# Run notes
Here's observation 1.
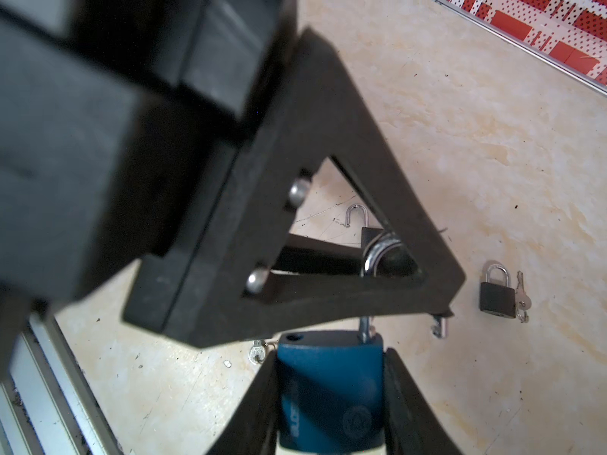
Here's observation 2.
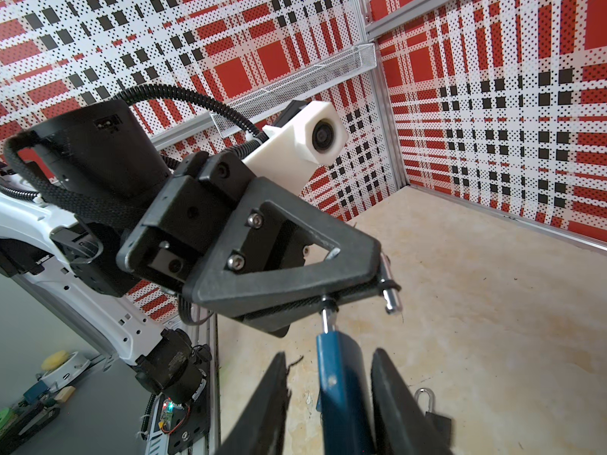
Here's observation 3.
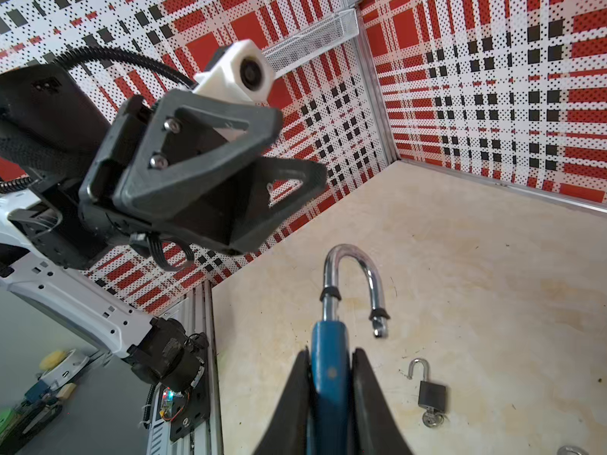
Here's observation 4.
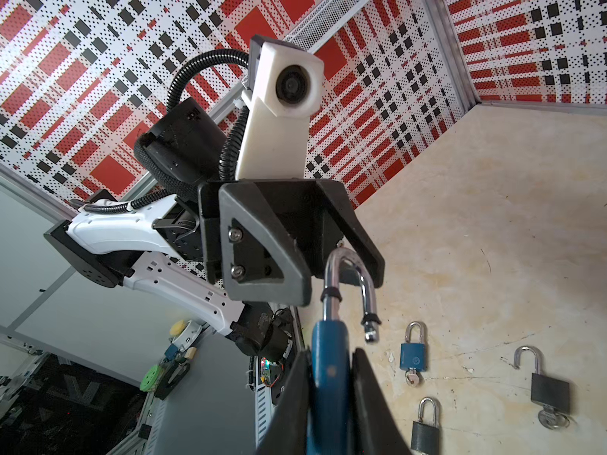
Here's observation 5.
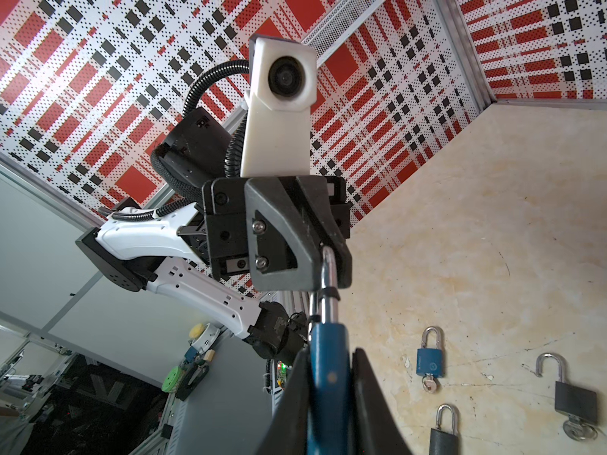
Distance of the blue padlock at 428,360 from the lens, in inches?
14.5 inches

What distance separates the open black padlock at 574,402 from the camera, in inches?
9.6 inches

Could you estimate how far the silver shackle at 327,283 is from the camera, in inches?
3.9 inches

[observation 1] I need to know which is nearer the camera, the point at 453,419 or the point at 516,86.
the point at 453,419

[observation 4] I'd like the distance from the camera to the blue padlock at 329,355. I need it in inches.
3.2 inches

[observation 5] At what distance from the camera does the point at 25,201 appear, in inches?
27.5 inches

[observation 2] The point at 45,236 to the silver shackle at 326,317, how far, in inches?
11.6 inches

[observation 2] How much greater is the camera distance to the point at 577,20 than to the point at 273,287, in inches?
9.0 inches

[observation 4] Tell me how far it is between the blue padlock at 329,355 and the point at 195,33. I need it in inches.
28.1 inches

